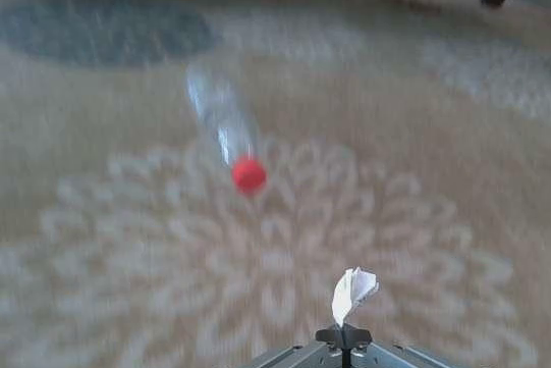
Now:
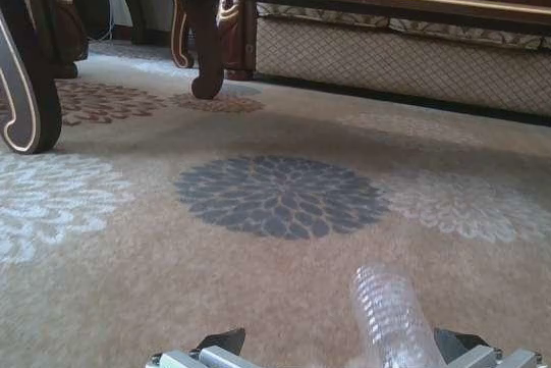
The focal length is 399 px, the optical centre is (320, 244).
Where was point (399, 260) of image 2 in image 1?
[231, 77]
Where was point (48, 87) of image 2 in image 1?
out of view
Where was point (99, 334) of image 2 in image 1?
out of view
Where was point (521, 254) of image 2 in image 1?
[336, 67]
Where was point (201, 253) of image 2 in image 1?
[35, 83]
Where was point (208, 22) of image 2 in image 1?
out of view
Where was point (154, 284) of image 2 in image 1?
out of view
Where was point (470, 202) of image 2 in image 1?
[298, 31]
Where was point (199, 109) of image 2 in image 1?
out of view
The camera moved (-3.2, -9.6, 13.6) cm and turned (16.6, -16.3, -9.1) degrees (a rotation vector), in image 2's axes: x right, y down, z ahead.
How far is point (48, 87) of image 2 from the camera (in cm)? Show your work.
Match in image 1: out of view, so can't triangulate
Depth by eye ≈ 69.7 cm
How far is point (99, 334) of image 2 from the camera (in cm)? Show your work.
Match in image 1: out of view, so can't triangulate
Depth by eye ≈ 36.3 cm
